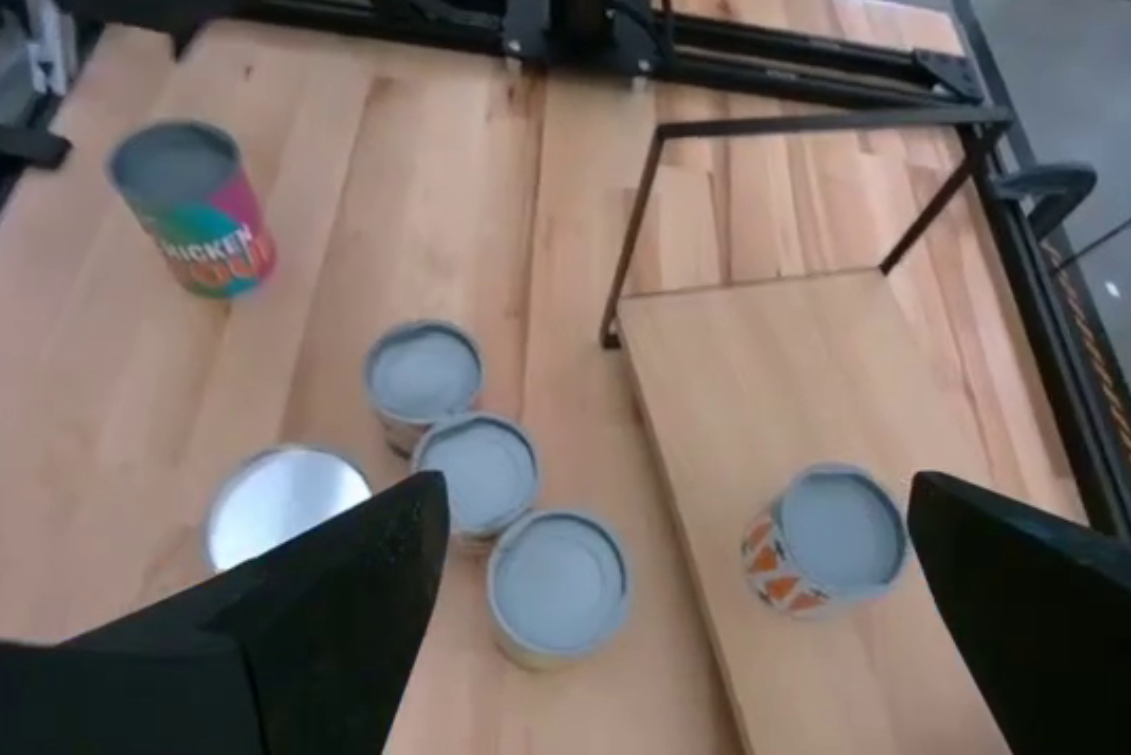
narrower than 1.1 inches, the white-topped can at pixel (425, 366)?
No.
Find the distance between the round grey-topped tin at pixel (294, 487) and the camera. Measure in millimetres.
288 millimetres.
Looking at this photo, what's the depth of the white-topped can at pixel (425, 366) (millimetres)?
376 millimetres.
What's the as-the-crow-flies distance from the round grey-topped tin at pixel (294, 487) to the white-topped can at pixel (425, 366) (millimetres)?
107 millimetres.
